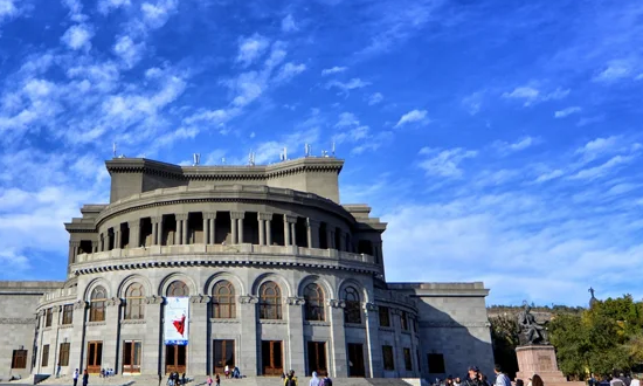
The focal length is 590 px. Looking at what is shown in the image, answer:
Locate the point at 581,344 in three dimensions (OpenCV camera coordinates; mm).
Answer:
(22282, 13143, 57284)

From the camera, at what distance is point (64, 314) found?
147ft

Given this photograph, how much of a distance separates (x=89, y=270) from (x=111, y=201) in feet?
48.8

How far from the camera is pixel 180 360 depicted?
39635 millimetres

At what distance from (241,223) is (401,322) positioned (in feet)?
48.5

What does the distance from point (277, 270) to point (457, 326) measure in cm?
2101

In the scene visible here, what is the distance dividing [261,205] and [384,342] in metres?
13.6

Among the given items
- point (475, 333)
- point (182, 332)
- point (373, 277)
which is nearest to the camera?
point (182, 332)

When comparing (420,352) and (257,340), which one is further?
(420,352)

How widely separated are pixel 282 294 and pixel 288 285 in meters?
0.70

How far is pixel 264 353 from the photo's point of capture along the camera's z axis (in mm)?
40839

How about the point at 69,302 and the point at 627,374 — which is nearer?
the point at 69,302

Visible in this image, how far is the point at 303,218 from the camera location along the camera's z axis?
49046 millimetres

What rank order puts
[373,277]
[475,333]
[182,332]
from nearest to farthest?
[182,332] → [373,277] → [475,333]

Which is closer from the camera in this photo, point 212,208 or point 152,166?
point 212,208

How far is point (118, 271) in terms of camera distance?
137ft

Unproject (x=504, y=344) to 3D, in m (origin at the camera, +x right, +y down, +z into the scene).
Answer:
(19.35, 16.37, 69.88)

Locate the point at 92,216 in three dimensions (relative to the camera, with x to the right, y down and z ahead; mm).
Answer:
(-23248, 2609, 58063)

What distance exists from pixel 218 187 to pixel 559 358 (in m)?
34.7

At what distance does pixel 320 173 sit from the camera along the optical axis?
59.2m

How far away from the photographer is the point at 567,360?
57250 millimetres

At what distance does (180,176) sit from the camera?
59813mm

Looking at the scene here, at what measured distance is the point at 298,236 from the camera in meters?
50.1
